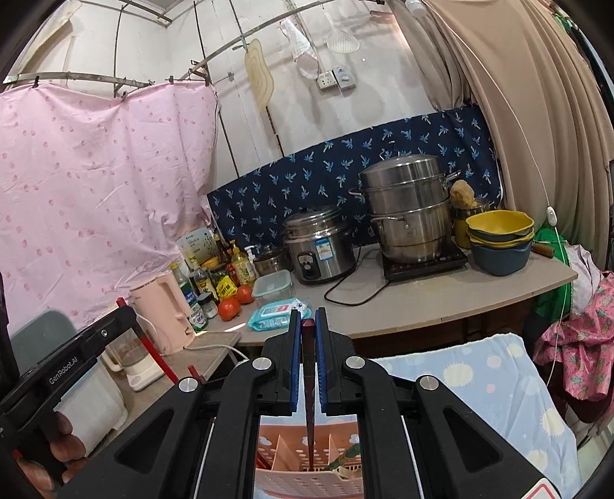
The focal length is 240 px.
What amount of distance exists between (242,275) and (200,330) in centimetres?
33.8

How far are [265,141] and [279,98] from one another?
0.251 metres

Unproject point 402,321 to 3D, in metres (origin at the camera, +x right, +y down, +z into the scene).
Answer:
(0.228, 0.154, 0.536)

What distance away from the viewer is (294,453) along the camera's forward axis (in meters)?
0.237

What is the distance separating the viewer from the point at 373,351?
58.3 cm

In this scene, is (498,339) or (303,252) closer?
(498,339)

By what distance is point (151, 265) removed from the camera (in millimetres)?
819

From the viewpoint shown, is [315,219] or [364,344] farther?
[315,219]

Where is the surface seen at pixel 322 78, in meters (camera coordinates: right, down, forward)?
(0.067, -0.864, 0.907)

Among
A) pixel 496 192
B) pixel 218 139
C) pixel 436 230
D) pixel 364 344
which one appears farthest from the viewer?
pixel 218 139

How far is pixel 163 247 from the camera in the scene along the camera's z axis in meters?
0.922

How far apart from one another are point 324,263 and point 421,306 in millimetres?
385

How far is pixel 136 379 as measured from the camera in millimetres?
468

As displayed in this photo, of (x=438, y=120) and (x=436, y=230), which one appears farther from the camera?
(x=438, y=120)

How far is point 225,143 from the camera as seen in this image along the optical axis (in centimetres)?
117.2

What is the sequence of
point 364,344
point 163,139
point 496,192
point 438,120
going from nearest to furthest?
point 364,344 < point 496,192 < point 438,120 < point 163,139

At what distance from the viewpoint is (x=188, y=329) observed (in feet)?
2.226

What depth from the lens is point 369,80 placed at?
2.938 feet

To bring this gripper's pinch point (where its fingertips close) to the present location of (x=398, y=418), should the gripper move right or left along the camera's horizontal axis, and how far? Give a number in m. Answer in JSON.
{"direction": "right", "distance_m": 0.023}

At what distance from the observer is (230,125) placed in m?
1.129

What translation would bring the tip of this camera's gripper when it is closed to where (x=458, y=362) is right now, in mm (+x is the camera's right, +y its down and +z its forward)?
(297, 171, 244)

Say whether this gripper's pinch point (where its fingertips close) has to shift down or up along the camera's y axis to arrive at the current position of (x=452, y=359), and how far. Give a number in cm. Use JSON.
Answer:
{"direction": "down", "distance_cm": 16.8}

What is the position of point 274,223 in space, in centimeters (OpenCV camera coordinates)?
(-17.2, -17.5, 118.1)

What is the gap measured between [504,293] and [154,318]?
98.2 cm

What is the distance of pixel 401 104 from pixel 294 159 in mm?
598

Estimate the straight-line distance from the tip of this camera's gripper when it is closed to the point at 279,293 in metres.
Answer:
0.684

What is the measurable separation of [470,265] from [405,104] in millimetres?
804
